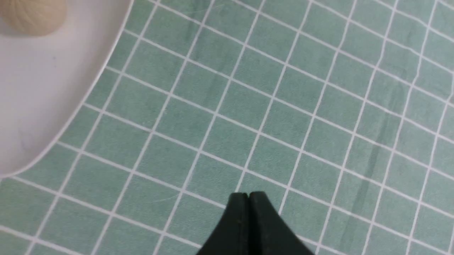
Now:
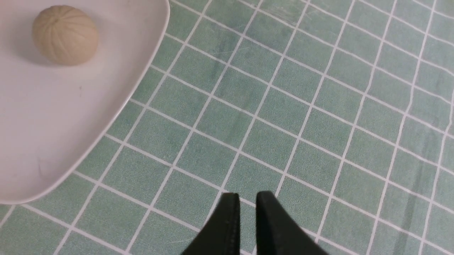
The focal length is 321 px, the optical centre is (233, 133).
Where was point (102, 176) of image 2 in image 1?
[84, 145]
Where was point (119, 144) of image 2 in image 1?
[98, 113]
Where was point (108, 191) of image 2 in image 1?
[91, 158]
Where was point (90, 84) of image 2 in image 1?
[61, 52]
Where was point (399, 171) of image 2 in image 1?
[365, 124]
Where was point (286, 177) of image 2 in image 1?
[260, 136]
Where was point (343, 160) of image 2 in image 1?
[314, 117]
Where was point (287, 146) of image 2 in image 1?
[262, 106]
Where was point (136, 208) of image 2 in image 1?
[119, 173]
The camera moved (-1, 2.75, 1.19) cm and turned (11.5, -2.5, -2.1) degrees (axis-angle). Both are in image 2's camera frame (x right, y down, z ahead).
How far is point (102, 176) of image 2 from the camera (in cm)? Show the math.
In image 1: (84, 145)
Lens distortion: small
Corrected for the turn = (84, 145) rotated by (-11.5, 2.5, 2.1) degrees = (96, 205)
Shift in y = 205 − 176 = 29 px
Pixels from centre = 205 − 133 = 72 px
Depth = (focal length × move down − pixels from centre × move ahead) / shift = (321 × 2.75 − 72 × 1.19) / 29 = (882.75 − 85.68) / 29 = 797.07 / 29 = 27.5 cm
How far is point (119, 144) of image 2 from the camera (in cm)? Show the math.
In image 1: (98, 113)
Lens distortion: small
Corrected for the turn = (98, 113) rotated by (-11.5, 2.5, 2.1) degrees = (113, 173)
Shift in y = 173 − 144 = 29 px
Pixels from centre = 173 − 133 = 40 px
Depth = (focal length × move down − pixels from centre × move ahead) / shift = (321 × 2.75 − 40 × 1.19) / 29 = (882.75 − 47.6) / 29 = 835.15 / 29 = 28.8 cm
